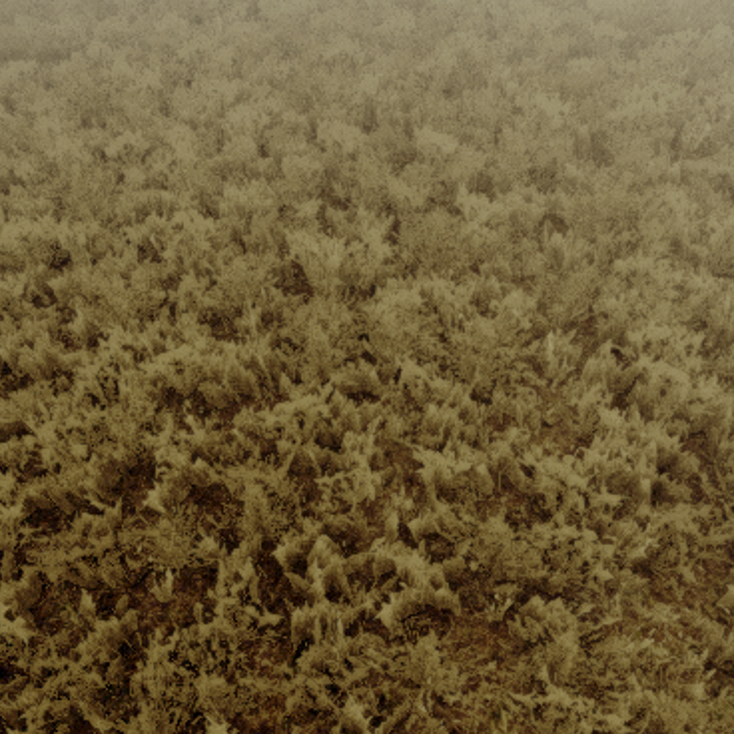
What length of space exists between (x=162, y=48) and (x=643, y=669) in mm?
9819

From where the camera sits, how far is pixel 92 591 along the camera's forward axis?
166 inches

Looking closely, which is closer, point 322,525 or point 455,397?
point 322,525

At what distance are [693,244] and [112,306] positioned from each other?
5309mm

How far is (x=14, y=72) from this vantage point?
8779 millimetres

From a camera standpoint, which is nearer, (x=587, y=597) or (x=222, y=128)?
(x=587, y=597)

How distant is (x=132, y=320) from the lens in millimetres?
5245

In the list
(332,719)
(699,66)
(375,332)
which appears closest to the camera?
(332,719)

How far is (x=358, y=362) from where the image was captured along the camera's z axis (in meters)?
5.35

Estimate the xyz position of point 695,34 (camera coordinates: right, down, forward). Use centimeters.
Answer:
(444, -459, 899)

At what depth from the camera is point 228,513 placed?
454cm

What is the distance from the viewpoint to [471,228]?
6062mm

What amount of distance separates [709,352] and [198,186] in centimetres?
518

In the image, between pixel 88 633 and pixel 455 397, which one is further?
pixel 455 397

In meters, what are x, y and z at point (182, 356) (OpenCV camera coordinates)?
(-1.47, -0.10, 4.90)

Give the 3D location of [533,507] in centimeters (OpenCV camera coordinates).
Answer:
(111, 94, 470)

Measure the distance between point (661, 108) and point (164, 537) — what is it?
6780 millimetres

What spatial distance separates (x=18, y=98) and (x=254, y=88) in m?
3.78

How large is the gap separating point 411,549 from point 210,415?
74.9 inches

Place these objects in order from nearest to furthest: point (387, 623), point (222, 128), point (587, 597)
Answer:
point (387, 623), point (587, 597), point (222, 128)

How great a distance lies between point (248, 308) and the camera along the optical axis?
5.62m

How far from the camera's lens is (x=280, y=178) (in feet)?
24.4

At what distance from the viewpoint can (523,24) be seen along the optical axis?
901cm
